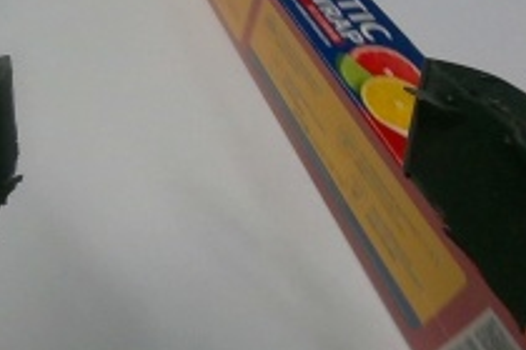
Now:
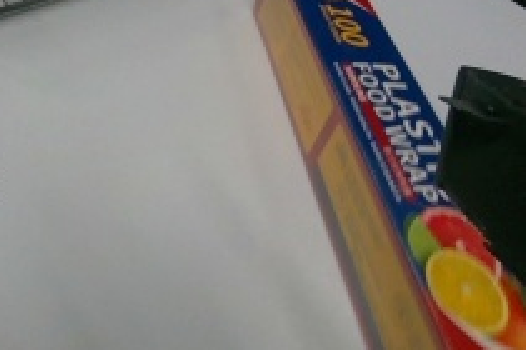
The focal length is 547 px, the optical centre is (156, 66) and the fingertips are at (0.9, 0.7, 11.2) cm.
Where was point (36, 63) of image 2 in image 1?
out of view
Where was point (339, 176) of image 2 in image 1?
[271, 45]
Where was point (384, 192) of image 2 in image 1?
[315, 41]
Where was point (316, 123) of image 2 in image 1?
[243, 7]
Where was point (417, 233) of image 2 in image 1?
[349, 67]
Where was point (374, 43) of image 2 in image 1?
out of view
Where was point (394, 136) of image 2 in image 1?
out of view
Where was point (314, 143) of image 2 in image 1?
[244, 27]
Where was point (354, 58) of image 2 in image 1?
out of view
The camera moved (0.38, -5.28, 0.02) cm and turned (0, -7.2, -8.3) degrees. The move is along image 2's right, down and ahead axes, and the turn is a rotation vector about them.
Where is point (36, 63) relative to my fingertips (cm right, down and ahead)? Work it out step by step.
Same point in image 1: out of view, so can't triangulate
Depth ≈ 33.1 cm
Right of the camera = (x − centre x) × depth / focal length = (36 − 156) × 33.1 / 547 = -7.3 cm
Down from the camera = (y − centre y) × depth / focal length = (63 − 66) × 33.1 / 547 = -0.2 cm
Offset = (right, down, depth) − fingertips = (-7.3, -0.2, 33.1) − (0.9, 0.7, 11.2) = (-8.2, -0.9, 21.9) cm
Would the fingertips close on that exact spot? no
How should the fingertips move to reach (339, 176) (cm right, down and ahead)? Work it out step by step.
Same point in image 1: (271, 45)
Lens distortion: small
Without the rotation = (271, 45) rotated by (0, 7.2, 8.3) degrees = (347, 67)
Parallax in y = 67 − 176 = -109 px
Pixels from centre = 67 − 66 = 1 px
Depth = (focal length × move down − pixels from centre × move ahead) / parallax = (547 × (-5.28) − 1 × 0.02) / (-109) = (-2888.16 − 0.02) / (-109) = -2888.18 / (-109) = 26.5 cm
Right of the camera = (x − centre x) × depth / focal length = (339 − 156) × 26.5 / 547 = 8.9 cm
Down from the camera = (y − centre y) × depth / focal length = (176 − 66) × 26.5 / 547 = 5.3 cm
Offset = (right, down, depth) − fingertips = (8.9, 5.3, 26.5) − (0.9, 0.7, 11.2) = (8.0, 4.6, 15.3) cm
Would the fingertips close on that exact spot? no
